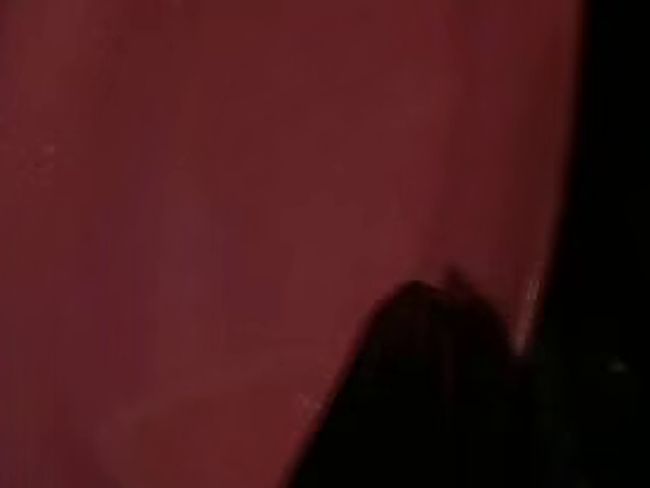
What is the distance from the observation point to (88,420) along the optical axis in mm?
201

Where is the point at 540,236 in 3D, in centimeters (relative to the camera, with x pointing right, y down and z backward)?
(2.0, -0.1, -8.8)

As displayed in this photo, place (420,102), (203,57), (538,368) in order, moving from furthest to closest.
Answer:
(203,57), (420,102), (538,368)

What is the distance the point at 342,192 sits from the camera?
144 mm

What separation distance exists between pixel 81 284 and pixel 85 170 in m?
0.026

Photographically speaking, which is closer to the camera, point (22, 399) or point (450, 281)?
point (450, 281)

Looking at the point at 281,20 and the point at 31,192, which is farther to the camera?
the point at 31,192

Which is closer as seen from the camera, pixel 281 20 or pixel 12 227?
pixel 281 20

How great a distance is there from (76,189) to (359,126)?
0.342 feet

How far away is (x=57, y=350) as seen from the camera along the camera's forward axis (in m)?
0.215

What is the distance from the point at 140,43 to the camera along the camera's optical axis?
0.216 m

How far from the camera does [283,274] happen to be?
0.156m

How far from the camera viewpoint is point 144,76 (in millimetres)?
213

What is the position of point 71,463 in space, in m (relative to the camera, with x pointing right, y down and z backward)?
(-0.050, 0.043, -0.200)

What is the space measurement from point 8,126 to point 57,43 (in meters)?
0.023

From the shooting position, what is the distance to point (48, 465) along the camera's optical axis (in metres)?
0.204

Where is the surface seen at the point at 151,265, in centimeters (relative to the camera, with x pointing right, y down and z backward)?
(-3.4, 0.4, -19.5)

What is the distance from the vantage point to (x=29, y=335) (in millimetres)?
222

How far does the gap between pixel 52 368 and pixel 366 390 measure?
14.6 cm

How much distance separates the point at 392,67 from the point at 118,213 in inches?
3.66

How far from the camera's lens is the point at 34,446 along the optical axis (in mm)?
208

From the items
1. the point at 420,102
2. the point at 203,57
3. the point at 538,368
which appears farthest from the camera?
the point at 203,57

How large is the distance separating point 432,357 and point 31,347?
0.514 ft
